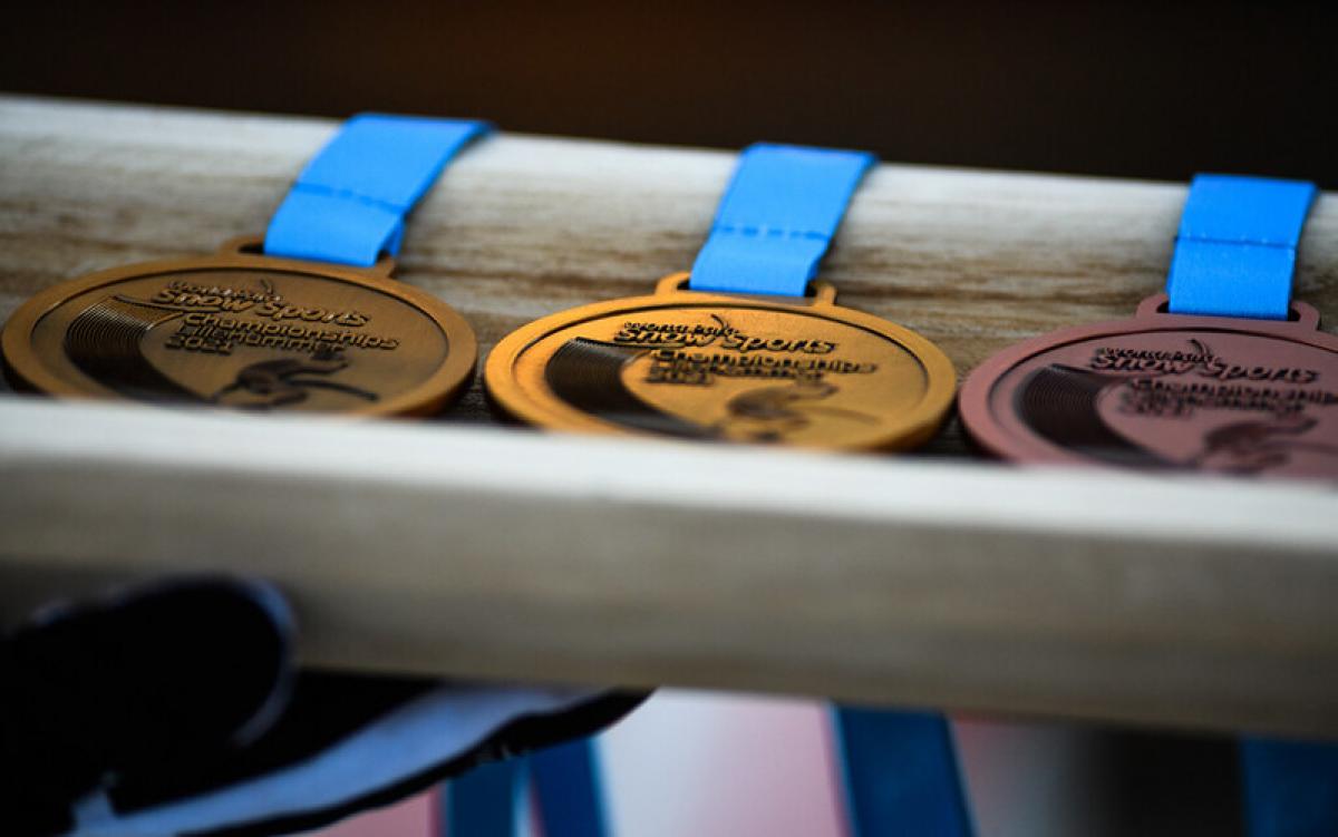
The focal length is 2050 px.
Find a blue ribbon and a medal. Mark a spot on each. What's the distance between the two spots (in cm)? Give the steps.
Blue ribbon: at (364, 186), depth ≈ 39.8 cm
Medal: at (737, 334), depth ≈ 35.4 cm
Gap across the image ≈ 7.7 cm
Depth gap = 39.8 - 35.4 = 4.4 cm
Straight-line distance = sqrt(gap across the image^2 + depth gap^2) = sqrt(7.7^2 + 4.4^2) = 8.9 cm
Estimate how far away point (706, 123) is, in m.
0.572
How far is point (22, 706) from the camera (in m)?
0.279
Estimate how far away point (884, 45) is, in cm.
55.1
